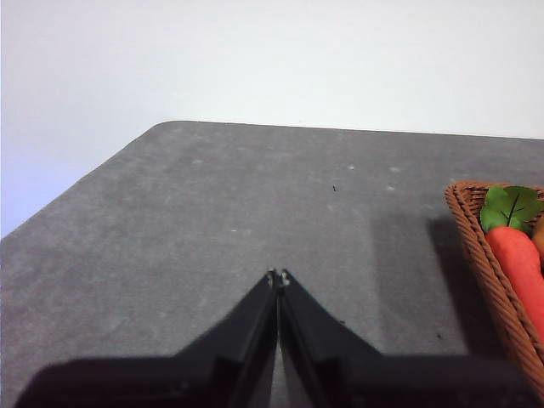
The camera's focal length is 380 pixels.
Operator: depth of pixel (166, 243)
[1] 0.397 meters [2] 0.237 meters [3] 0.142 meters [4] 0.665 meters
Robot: 1
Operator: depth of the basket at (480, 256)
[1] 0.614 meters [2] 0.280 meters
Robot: 2
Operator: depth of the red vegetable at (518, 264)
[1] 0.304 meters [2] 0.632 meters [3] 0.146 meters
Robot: 1
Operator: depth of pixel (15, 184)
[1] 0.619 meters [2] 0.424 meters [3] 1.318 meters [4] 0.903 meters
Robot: 4
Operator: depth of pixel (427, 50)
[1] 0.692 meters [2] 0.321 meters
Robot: 1
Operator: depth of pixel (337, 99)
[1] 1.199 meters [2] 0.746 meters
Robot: 2
